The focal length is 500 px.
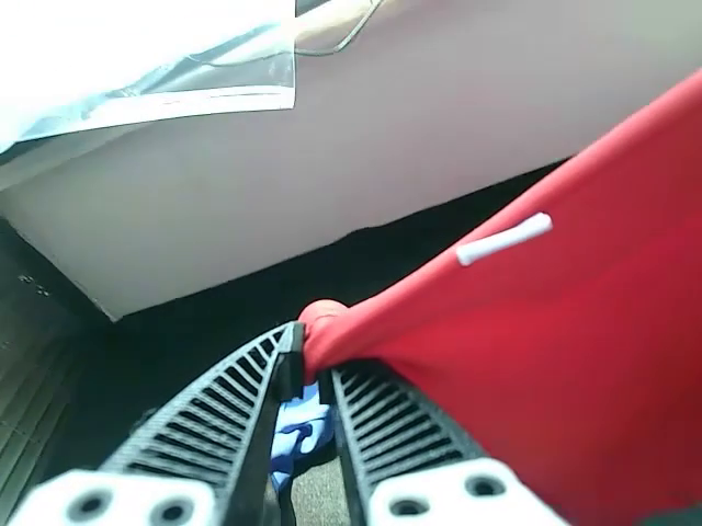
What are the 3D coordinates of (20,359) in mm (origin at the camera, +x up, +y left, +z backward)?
(-126, 384, -602)

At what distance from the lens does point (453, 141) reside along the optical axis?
0.550 meters

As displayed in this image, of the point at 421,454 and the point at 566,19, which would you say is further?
the point at 566,19

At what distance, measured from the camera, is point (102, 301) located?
691mm

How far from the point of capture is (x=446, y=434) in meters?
0.088

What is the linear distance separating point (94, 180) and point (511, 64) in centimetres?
46.7

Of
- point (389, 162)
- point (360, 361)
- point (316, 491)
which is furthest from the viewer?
point (389, 162)

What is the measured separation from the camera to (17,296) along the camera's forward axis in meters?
0.622

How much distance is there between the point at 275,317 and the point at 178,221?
0.167 m

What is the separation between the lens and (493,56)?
0.488 metres

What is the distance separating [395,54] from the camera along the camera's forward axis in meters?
0.483

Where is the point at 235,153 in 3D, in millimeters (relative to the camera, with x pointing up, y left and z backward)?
(113, 116, -555)

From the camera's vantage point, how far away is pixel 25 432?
1.865 feet

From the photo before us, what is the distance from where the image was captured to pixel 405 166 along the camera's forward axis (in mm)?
569

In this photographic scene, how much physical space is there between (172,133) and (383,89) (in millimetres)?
228

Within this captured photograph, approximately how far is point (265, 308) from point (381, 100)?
0.285 meters

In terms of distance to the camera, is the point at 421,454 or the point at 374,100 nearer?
the point at 421,454
